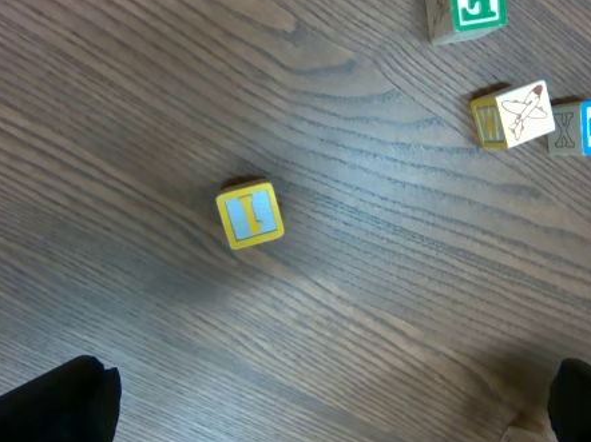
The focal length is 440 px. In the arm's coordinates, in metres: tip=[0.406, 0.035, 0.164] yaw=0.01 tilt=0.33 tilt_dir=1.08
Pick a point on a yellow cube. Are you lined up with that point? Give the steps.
Yellow cube: pixel (246, 202)
Spot straight below the gripper: (271, 239)
Offset right in the picture ≈ -0.014 m
Offset up in the picture ≈ 0.025 m
Picture right, in the arm's axes = (cos(yaw), sin(yaw)) = (cos(0.01), sin(0.01)) = (1.000, 0.010)
Picture up, in the arm's axes = (-sin(yaw), cos(yaw)) = (-0.010, 1.000)
Move = offset right × picture right + offset up × picture up = -0.014 × (1.000, 0.010) + 0.025 × (-0.010, 1.000) = (-0.014, 0.025) m
Goal = tip + move = (0.406, 0.035) + (-0.014, 0.025) = (0.392, 0.060) m
Length of the move = √((-0.014)² + 0.025²) = 0.029 m
Lined up (within 0.02 m)? 0.029 ≥ 0.02, so no
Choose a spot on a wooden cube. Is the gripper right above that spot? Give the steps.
Wooden cube: pixel (511, 112)
Spot straight below the gripper: (271, 239)
Offset right in the picture ≈ 0.130 m
Offset up in the picture ≈ 0.074 m
Picture right, in the arm's axes = (cos(yaw), sin(yaw)) = (cos(0.01), sin(0.01)) = (1.000, 0.010)
Picture up, in the arm's axes = (-sin(yaw), cos(yaw)) = (-0.010, 1.000)
Move = offset right × picture right + offset up × picture up = 0.130 × (1.000, 0.010) + 0.074 × (-0.010, 1.000) = (0.129, 0.075) m
Goal = tip + move = (0.406, 0.035) + (0.129, 0.075) = (0.535, 0.110) m
Length of the move = √(0.129² + 0.075²) = 0.149 m
Lined up (within 0.02 m)? 0.149 ≥ 0.02, so no
